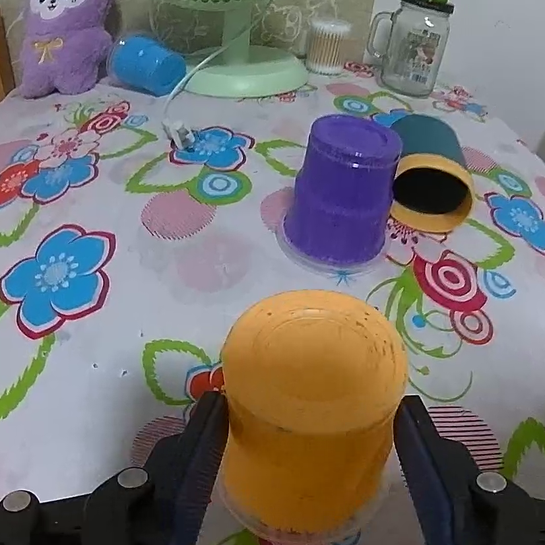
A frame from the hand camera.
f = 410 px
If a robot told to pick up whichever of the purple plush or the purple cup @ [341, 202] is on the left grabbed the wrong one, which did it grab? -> the purple cup
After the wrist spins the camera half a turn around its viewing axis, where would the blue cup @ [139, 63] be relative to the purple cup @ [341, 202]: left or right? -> right
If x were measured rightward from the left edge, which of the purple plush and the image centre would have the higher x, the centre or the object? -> the centre
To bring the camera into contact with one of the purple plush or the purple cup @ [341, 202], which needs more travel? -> the purple plush
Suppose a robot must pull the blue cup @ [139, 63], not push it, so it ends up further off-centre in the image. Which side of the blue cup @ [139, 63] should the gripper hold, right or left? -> left
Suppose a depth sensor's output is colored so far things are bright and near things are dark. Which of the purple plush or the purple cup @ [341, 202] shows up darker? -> the purple cup
